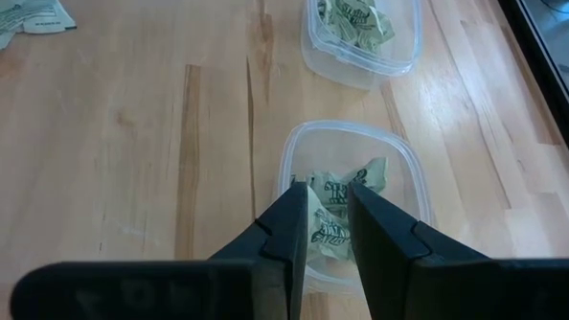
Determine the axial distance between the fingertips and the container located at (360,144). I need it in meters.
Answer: Something like 0.072m.
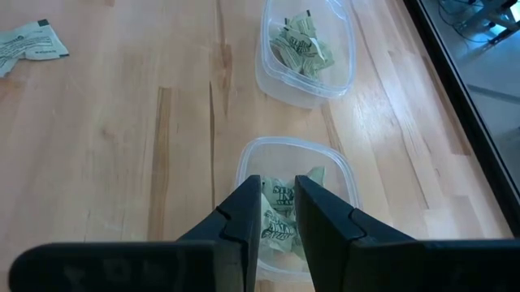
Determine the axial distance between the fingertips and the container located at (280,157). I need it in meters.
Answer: Something like 0.070m.
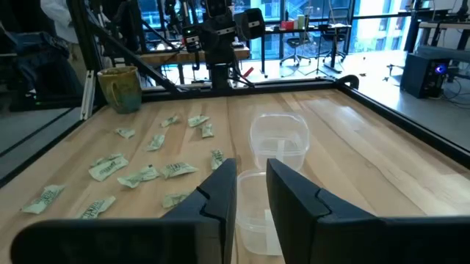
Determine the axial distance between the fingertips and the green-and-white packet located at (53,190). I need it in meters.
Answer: Something like 0.204m.
